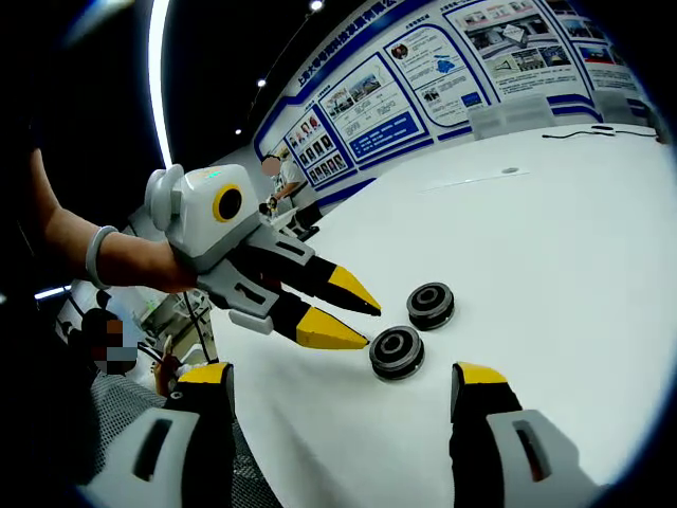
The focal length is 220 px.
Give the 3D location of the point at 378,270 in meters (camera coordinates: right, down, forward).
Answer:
(0.051, 0.012, 0.315)

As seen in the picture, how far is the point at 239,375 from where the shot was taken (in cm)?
25.7

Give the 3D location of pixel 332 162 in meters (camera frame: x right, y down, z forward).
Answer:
(-0.144, -1.469, 3.075)

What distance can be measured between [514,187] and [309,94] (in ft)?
10.210

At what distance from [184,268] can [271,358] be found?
164 mm

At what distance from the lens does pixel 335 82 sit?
2057 mm

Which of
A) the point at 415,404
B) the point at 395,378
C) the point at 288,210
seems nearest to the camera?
the point at 415,404

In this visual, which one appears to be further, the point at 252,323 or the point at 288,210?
the point at 288,210

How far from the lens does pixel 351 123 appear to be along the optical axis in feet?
7.844

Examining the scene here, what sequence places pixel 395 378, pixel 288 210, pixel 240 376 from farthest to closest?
pixel 288 210 → pixel 240 376 → pixel 395 378

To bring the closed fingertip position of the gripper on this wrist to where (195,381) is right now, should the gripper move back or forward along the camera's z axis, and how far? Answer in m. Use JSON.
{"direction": "back", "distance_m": 0.023}

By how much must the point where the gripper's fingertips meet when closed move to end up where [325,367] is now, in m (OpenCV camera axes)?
(-0.021, 0.042, 0.077)

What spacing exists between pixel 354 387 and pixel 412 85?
242.4cm

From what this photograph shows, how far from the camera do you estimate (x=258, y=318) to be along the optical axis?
143 millimetres

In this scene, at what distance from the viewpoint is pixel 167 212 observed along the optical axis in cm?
11.8

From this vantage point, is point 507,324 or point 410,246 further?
point 410,246

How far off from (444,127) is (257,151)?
387.9cm

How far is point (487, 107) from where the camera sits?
0.646 metres

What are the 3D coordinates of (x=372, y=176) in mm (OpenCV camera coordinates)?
(402, -1135, 2792)

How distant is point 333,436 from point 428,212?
0.385 m

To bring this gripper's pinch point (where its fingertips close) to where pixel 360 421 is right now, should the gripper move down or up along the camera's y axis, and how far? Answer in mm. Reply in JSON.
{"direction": "down", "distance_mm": 56}

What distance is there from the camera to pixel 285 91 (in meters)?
2.592

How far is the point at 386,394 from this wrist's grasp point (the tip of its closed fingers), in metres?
0.052

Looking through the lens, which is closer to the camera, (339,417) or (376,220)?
(339,417)

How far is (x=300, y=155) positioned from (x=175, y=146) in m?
2.357

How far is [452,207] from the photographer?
355 mm

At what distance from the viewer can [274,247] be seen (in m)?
0.181
